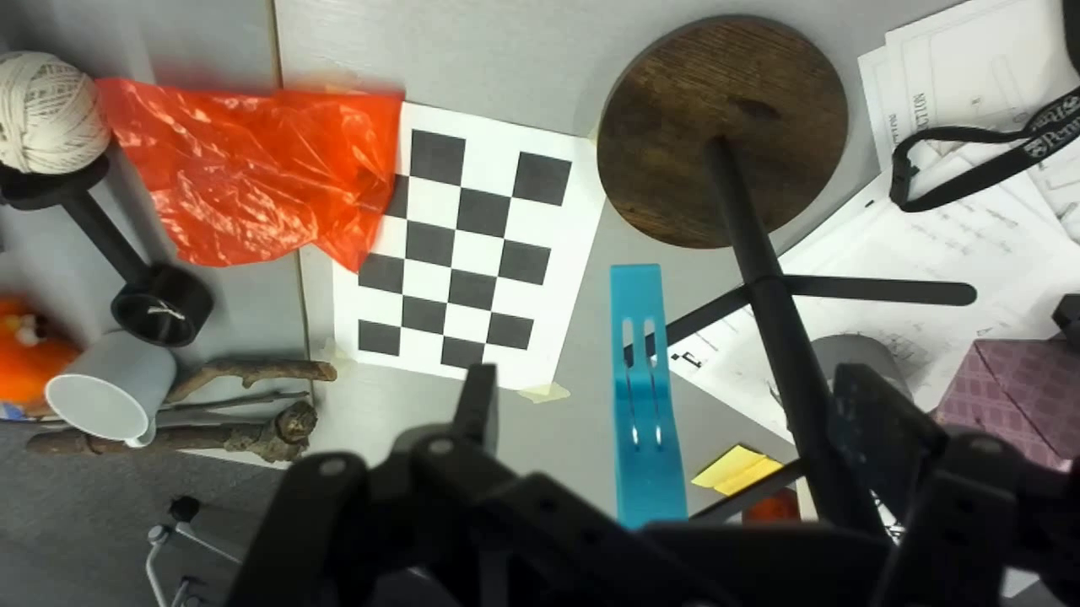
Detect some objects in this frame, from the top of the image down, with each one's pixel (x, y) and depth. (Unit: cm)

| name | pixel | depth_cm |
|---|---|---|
| white paper sheet | [883, 93] | 41.0 |
| ball of white string | [52, 120] | 40.7 |
| red plastic bag | [231, 179] | 46.8 |
| white paper sheet | [1018, 265] | 48.0 |
| black plastic holder | [165, 305] | 53.6 |
| wooden stick | [251, 372] | 60.1 |
| white mug | [116, 389] | 56.2 |
| purple box | [1025, 394] | 48.6 |
| wooden stick | [284, 437] | 64.3 |
| yellow sticky note | [739, 467] | 66.8 |

